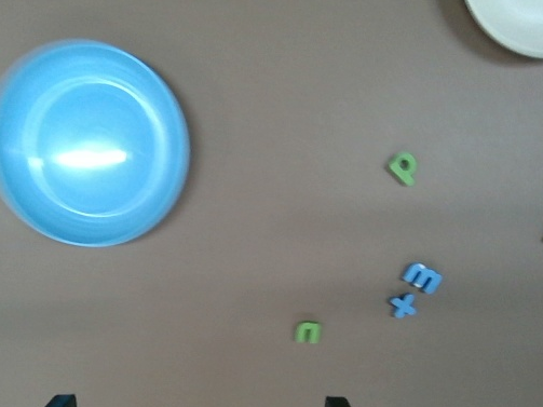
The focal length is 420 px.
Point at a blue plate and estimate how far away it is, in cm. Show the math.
Position in the image: (86, 144)
Edge pixels: (86, 40), (86, 246)
Size in the image = 246 - 40 = 206 px
Real size ≈ 20.1 cm
Distance from the camera = focal length × real size / size in the image = 420 × 20.1 / 206 = 41.0 cm
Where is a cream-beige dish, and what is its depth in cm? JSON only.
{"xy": [525, 18], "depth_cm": 40.9}
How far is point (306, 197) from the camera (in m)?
0.450
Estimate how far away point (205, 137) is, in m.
0.439
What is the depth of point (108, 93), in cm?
42.5
